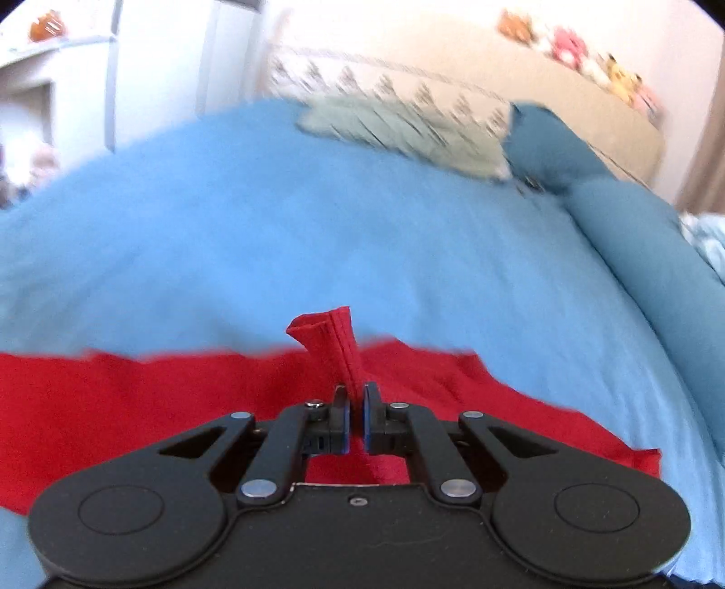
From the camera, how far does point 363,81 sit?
1.09 metres

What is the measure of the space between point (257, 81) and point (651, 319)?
160.4cm

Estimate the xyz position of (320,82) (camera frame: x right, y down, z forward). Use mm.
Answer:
(-171, -924, 1106)

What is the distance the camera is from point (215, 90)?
3.324ft

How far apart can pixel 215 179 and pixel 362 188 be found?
26.8 centimetres

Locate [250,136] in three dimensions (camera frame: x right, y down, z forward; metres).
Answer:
(-0.277, -0.437, 0.714)

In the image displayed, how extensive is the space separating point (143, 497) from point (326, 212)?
477 mm

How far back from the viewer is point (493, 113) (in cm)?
108.3

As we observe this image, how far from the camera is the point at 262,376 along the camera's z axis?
247 mm

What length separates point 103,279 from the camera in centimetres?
27.2

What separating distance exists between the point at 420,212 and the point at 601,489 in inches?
22.32

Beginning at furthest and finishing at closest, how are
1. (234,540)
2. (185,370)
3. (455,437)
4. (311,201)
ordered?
1. (311,201)
2. (185,370)
3. (455,437)
4. (234,540)

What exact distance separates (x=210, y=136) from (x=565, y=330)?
2.689ft

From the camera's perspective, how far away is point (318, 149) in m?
0.74

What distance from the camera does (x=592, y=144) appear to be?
1.06m

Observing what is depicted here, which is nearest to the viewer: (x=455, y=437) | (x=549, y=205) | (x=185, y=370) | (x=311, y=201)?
(x=455, y=437)

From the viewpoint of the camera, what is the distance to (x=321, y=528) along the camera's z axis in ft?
0.17

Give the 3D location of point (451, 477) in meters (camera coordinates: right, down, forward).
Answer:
(0.019, 0.035, 0.063)

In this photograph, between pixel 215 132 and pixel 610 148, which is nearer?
pixel 215 132

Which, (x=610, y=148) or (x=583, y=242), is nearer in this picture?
(x=583, y=242)

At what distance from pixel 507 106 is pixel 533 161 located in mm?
274

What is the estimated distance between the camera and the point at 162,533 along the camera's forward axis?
0.04 m

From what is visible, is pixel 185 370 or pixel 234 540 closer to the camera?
pixel 234 540
